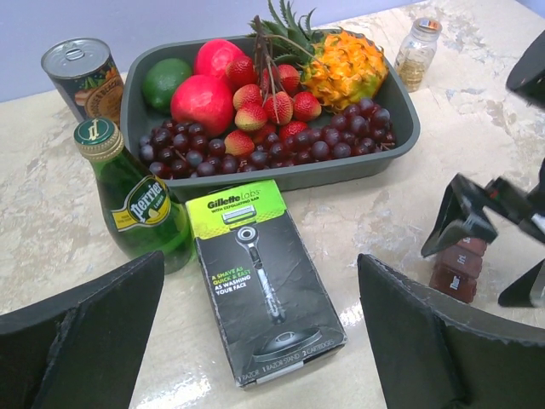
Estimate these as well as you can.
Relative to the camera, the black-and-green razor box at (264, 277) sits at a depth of 0.302 meters.
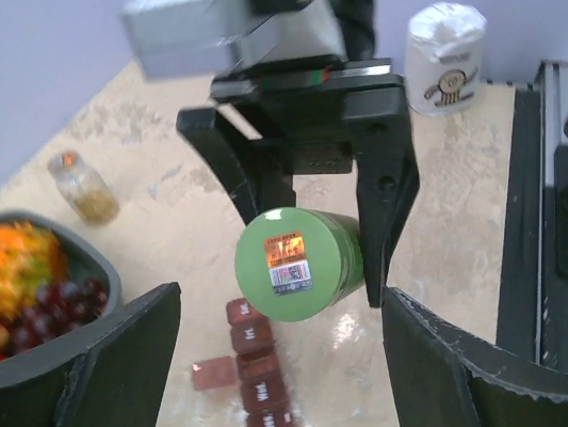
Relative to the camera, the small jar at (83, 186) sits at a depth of 0.517 meters.
